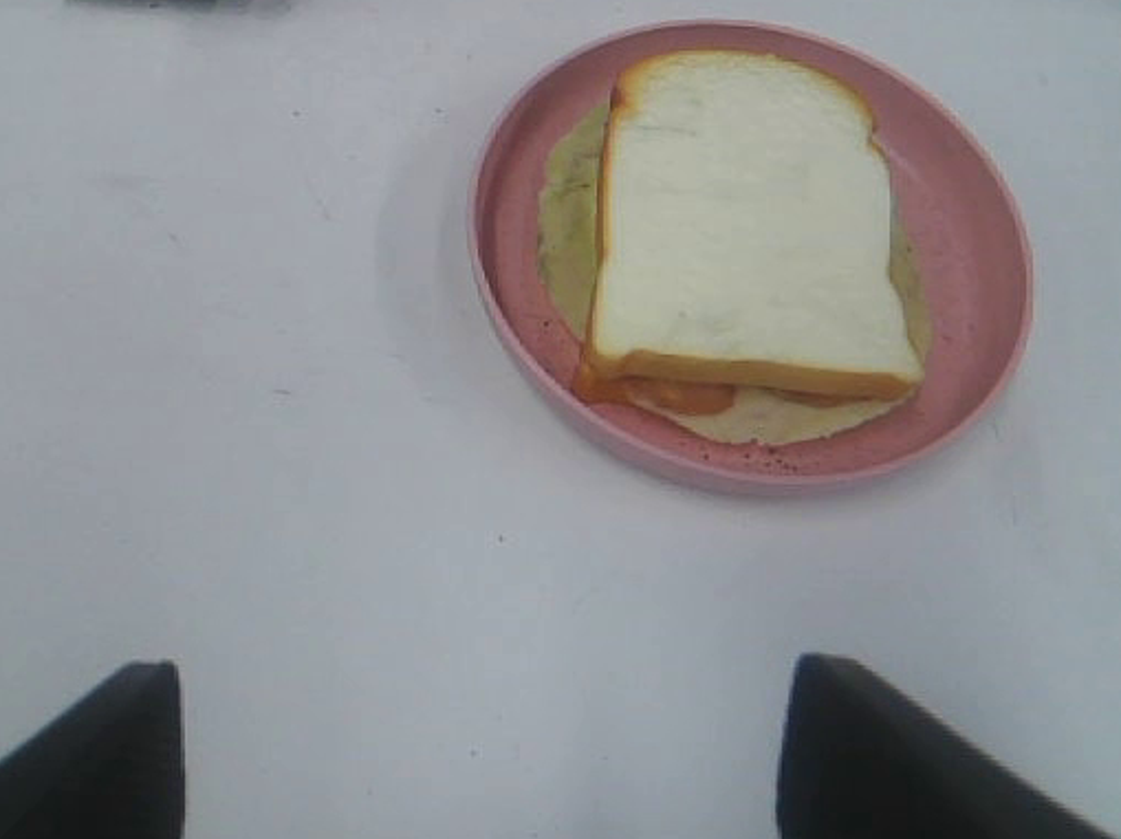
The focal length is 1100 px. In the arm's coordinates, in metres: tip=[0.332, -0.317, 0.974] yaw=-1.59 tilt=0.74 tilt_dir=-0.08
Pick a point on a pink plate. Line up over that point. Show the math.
Pink plate: at (961, 221)
Where the gripper would land: (419, 836)
Offset right in the image ≈ 0.206 m
Offset up in the image ≈ 0.228 m
Image right, in the arm's axes = (cos(yaw), sin(yaw)) = (cos(-1.59), sin(-1.59)) = (-0.019, -1.000)
Image up, in the arm's axes = (-sin(yaw), cos(yaw)) = (1.000, -0.019)
Move = offset right × image right + offset up × image up = 0.206 × (-0.019, -1.000) + 0.228 × (1.000, -0.019) = (0.224, -0.210) m
Goal = tip + move = (0.332, -0.317) + (0.224, -0.210) = (0.556, -0.527) m
Distance to move = √(0.224² + (-0.210)²) = 0.307 m
Lined up before moving (within 0.02 m)? 0.307 ≥ 0.02, so no
